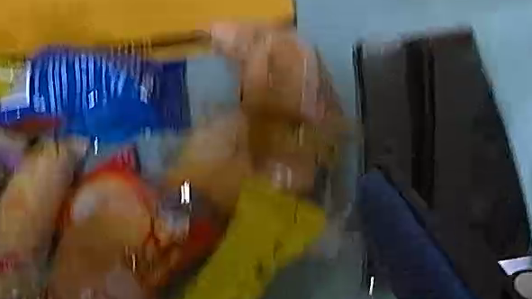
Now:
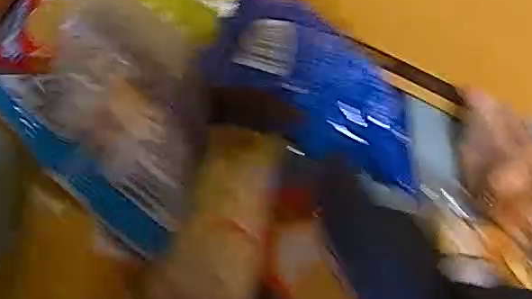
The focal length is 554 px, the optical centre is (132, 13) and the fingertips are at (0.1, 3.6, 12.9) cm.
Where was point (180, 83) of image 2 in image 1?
out of view
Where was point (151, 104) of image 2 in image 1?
out of view
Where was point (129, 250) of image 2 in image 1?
out of view
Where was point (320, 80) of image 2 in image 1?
[62, 87]
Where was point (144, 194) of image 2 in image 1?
out of view
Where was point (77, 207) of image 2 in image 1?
out of view
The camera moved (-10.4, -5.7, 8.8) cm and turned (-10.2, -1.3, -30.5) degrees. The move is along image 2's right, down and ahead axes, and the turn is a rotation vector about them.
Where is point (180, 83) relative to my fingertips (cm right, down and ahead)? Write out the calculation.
Match in image 1: out of view, so can't triangulate
Depth ~ 21.6 cm
Right of the camera = (x - centre x) * depth / focal length = (180 - 132) * 21.6 / 554 = 1.9 cm
Down from the camera = (y - centre y) * depth / focal length = (83 - 13) * 21.6 / 554 = 2.7 cm
From the fingertips = (right, down, depth) - fingertips = (1.9, 2.7, 21.6) - (0.1, 3.6, 12.9) = (1.8, -0.9, 8.7) cm
Between the fingers? no
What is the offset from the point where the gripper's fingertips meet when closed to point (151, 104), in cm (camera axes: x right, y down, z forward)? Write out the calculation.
Match in image 1: out of view, so can't triangulate
Depth ~ 18.3 cm
Right of the camera = (x - centre x) * depth / focal length = (151 - 132) * 18.3 / 554 = 0.6 cm
Down from the camera = (y - centre y) * depth / focal length = (104 - 13) * 18.3 / 554 = 3.0 cm
From the fingertips = (right, down, depth) - fingertips = (0.6, 3.0, 18.3) - (0.1, 3.6, 12.9) = (0.5, -0.6, 5.4) cm
Between the fingers? no
